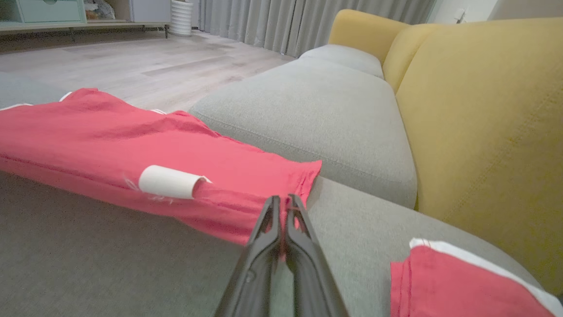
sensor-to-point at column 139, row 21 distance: 2.33 meters
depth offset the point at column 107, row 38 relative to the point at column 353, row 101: 1.46 meters
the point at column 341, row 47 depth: 2.13 meters
